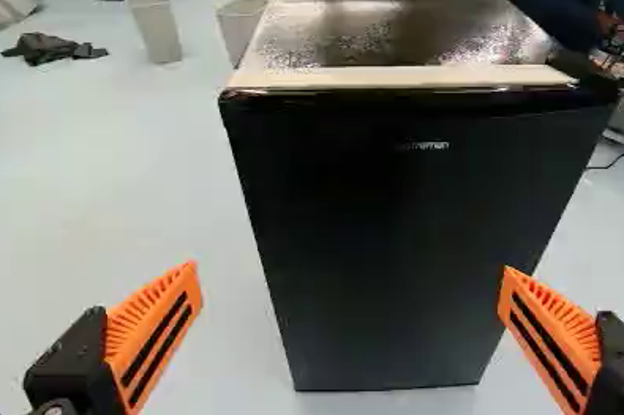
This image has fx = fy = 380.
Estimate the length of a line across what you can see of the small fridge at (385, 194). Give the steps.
Physical span ~ 44.5 cm
Endpoints: (245, 196), (572, 192)
Span in pixels = sqrt((572 - 245)**2 + (196 - 192)**2) = 327 px
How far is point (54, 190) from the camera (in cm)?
149.9
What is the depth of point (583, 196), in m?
1.463
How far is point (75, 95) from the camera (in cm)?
213.4
